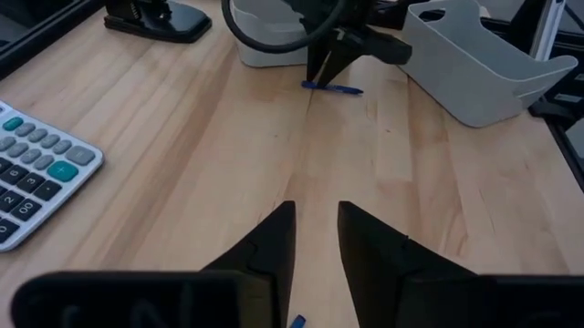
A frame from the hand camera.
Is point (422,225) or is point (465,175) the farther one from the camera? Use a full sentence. Measured from the camera, the farther of point (422,225) and point (465,175) is point (465,175).
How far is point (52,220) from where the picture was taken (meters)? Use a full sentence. In camera coordinates, point (52,220) has a depth of 0.266 m.
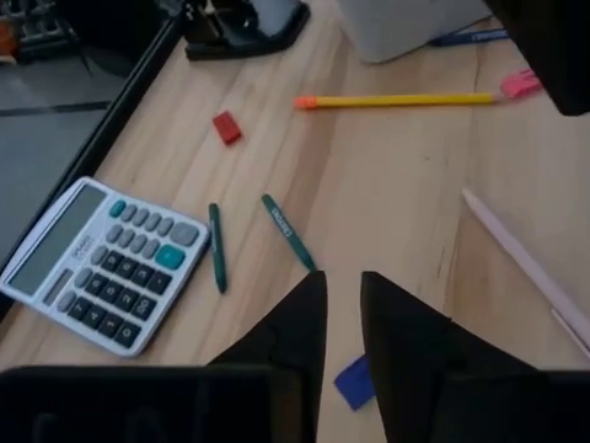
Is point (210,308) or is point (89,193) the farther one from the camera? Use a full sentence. Measured from the camera, the farther of point (210,308) and point (89,193) is point (89,193).
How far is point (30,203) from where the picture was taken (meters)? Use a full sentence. In camera coordinates, point (30,203) has a depth of 2.164 m.
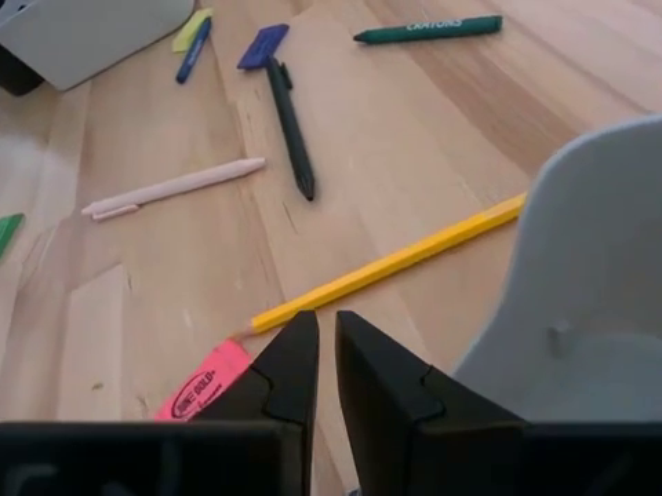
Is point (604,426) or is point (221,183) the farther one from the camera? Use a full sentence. Measured from the camera, the farther of point (604,426) and point (221,183) is point (221,183).
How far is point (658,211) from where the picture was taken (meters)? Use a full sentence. In camera coordinates, point (658,211) has a depth of 0.097 m.
